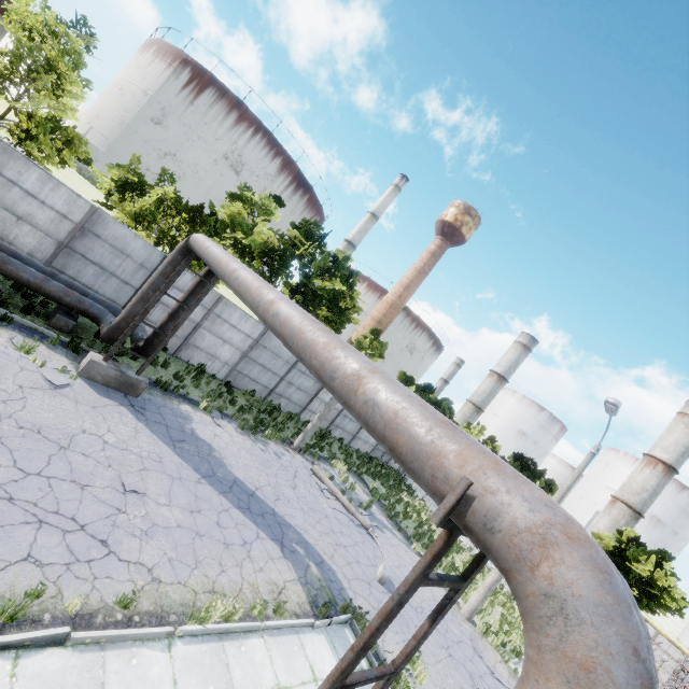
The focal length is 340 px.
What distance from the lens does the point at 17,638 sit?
4133 mm

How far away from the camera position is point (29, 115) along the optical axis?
1321cm

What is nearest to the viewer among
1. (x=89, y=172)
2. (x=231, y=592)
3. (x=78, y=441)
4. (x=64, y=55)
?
(x=231, y=592)

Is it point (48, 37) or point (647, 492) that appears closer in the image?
point (48, 37)

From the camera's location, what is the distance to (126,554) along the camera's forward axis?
6184 mm

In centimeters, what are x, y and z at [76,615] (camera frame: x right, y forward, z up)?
(-379, 489, -384)

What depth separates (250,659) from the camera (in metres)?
6.12

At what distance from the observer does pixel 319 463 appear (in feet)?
58.8

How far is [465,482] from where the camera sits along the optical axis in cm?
233

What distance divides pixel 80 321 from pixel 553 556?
15651 millimetres

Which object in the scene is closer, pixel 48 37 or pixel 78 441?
pixel 78 441

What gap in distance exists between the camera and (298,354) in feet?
14.2

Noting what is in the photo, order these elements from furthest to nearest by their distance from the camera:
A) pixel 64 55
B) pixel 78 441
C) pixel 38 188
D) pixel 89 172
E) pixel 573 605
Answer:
pixel 89 172 → pixel 64 55 → pixel 38 188 → pixel 78 441 → pixel 573 605

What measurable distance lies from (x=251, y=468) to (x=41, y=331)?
306 inches

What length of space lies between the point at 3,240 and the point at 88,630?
13100mm

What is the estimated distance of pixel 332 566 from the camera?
10469 millimetres

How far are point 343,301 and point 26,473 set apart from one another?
52.2ft

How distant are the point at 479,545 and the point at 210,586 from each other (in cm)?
677

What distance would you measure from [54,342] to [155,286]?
3346 mm

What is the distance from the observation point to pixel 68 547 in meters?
5.60

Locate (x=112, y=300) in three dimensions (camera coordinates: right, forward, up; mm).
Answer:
(-9602, 14258, 1805)

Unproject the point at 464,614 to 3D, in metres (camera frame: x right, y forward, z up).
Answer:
(4.89, 14.05, -11.00)

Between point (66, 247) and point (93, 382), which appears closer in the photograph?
point (93, 382)
